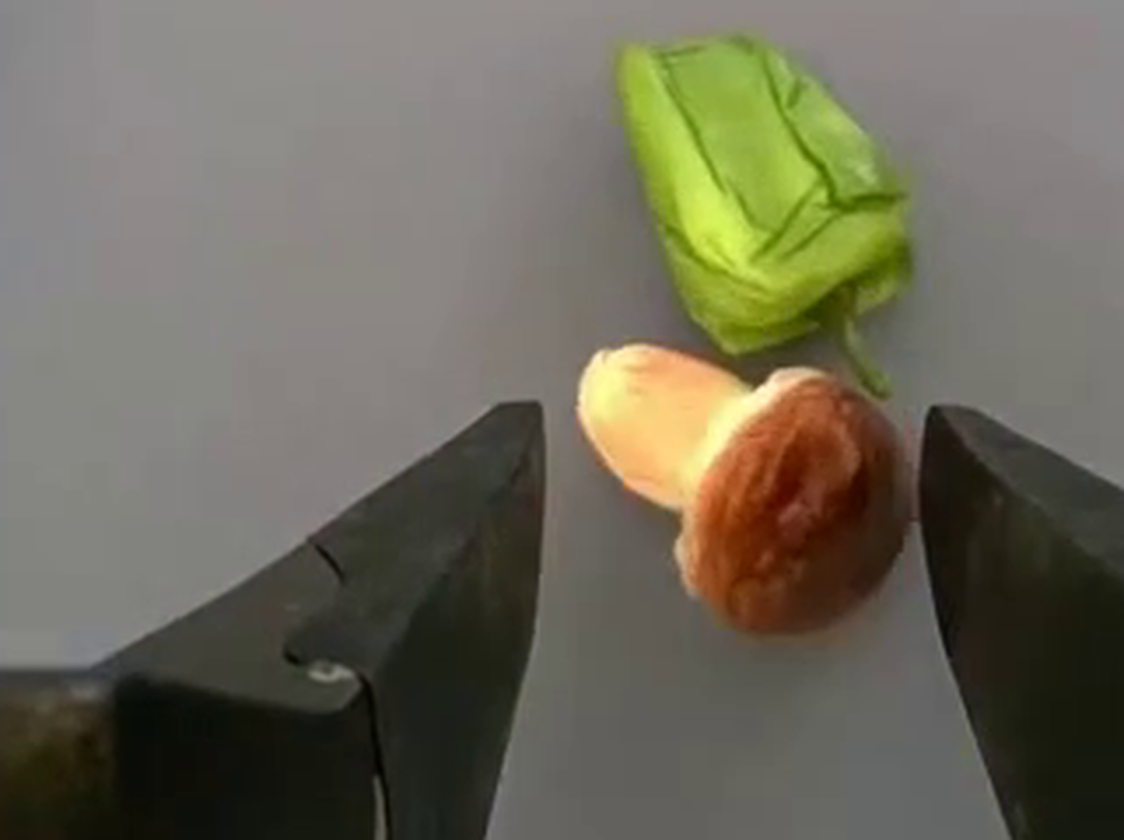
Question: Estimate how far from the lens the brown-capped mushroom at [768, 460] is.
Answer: approx. 10.7cm

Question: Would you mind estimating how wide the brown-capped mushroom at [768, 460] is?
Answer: approx. 2.0cm

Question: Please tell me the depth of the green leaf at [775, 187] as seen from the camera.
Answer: approx. 11.5cm

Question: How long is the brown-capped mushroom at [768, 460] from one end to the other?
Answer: approx. 3.0cm

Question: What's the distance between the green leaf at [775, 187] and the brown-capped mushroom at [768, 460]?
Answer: approx. 2.8cm

